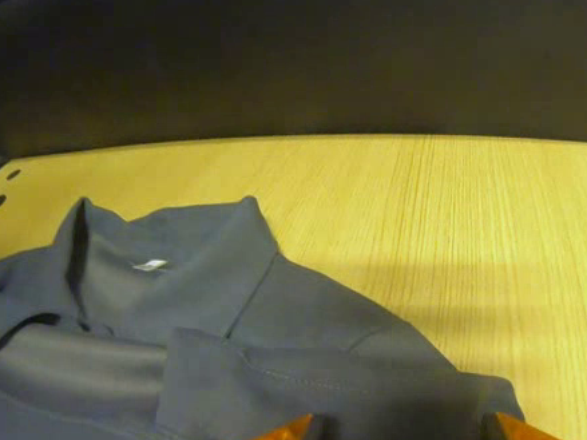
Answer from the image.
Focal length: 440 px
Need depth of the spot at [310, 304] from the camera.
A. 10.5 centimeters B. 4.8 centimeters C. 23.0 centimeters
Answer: C.
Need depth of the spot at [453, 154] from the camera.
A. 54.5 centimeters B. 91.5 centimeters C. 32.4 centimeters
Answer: C.
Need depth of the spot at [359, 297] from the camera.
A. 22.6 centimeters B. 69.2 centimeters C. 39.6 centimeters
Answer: A.
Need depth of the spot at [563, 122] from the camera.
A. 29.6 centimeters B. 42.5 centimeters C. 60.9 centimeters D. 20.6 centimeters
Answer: A.
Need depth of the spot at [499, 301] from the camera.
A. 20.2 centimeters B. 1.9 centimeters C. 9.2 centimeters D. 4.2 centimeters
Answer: A.
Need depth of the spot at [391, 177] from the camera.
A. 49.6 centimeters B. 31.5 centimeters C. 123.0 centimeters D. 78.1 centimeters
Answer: B.
